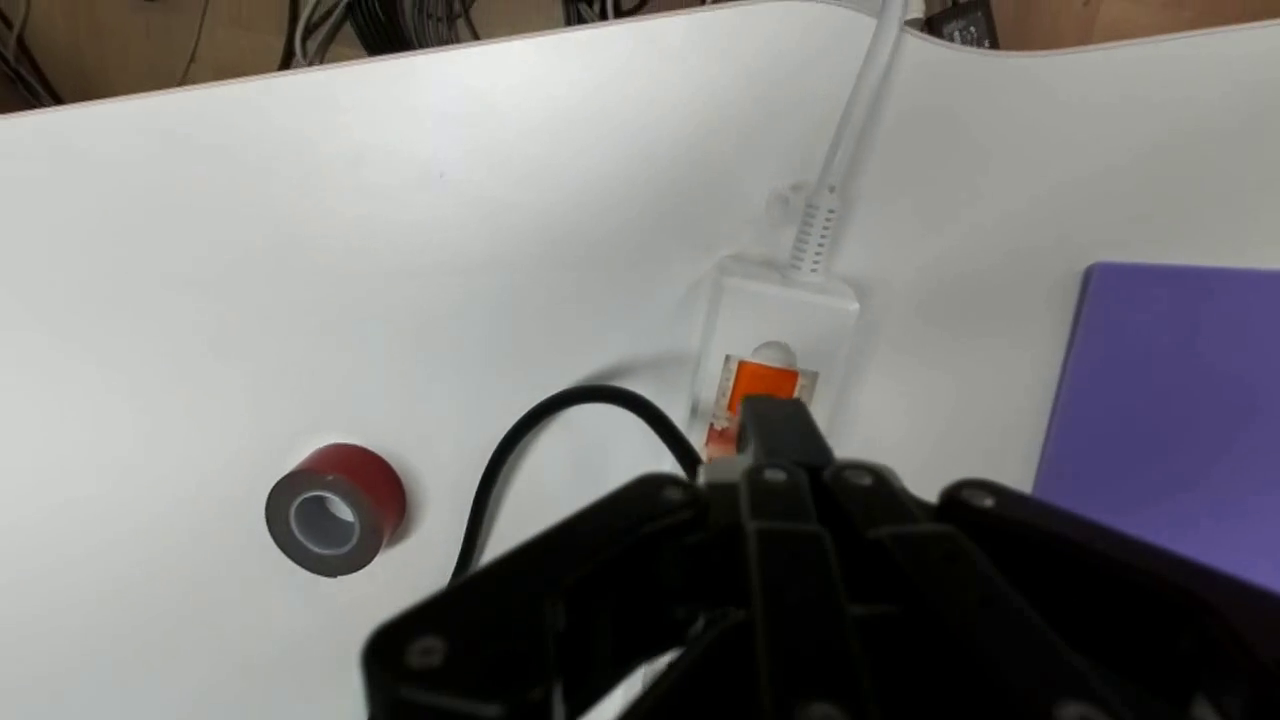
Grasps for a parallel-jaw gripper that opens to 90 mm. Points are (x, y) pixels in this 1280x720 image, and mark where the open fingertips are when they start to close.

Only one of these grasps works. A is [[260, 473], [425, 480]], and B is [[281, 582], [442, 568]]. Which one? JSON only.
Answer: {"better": "A", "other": "slips"}

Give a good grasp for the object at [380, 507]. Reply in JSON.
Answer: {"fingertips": [[279, 445], [408, 553]]}

